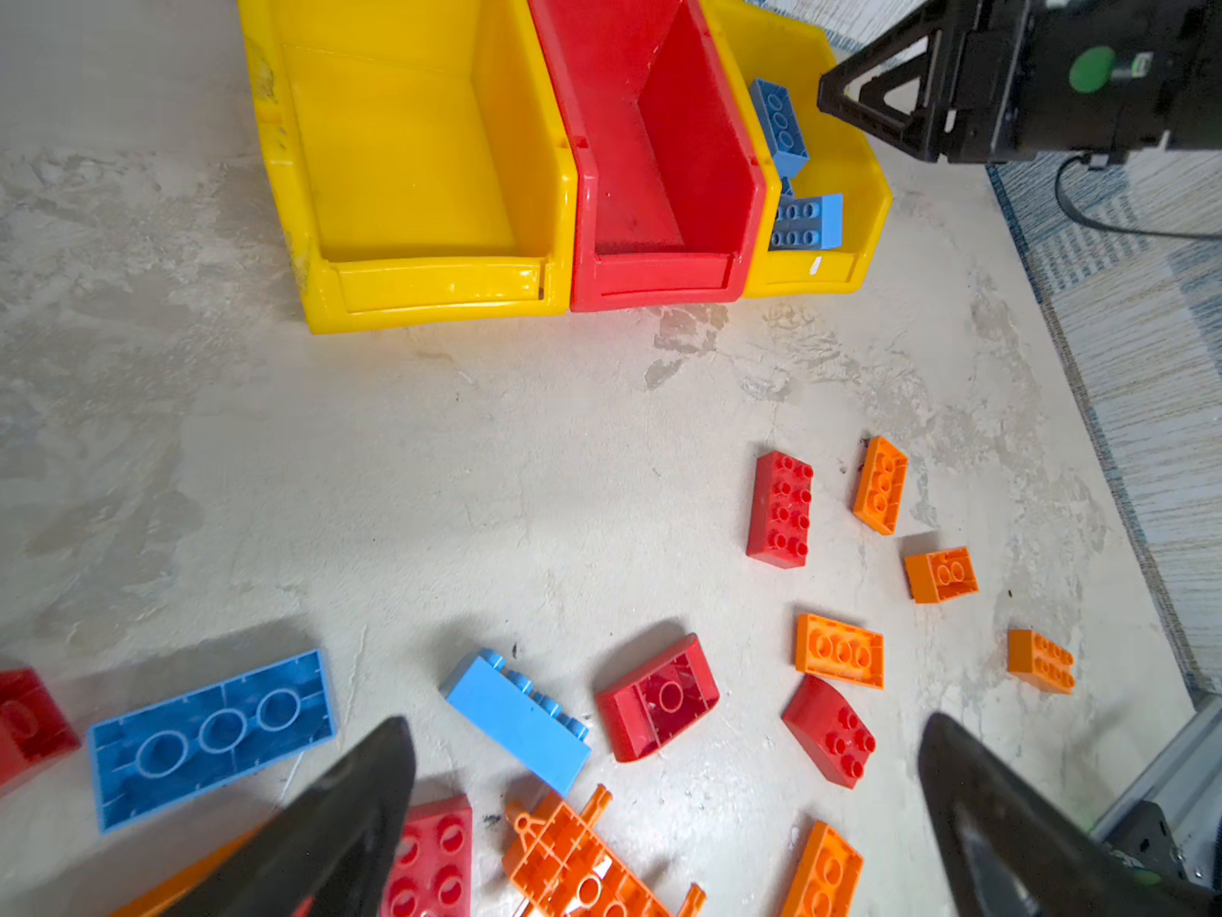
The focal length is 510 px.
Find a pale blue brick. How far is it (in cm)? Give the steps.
Location: (516, 724)
Edges: (458, 666), (581, 768)
Apparent size = sqrt((581 - 458)**2 + (768 - 666)**2) = 160 px
True size ~ 6.6 cm
Depth = focal length * true size / apparent size = 510 * 6.6 / 160 = 21.0 cm
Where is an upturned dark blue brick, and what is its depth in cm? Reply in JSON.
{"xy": [211, 731], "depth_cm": 17.9}
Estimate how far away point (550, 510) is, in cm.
27.2
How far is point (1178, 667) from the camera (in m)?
0.553
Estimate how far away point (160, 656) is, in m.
0.191
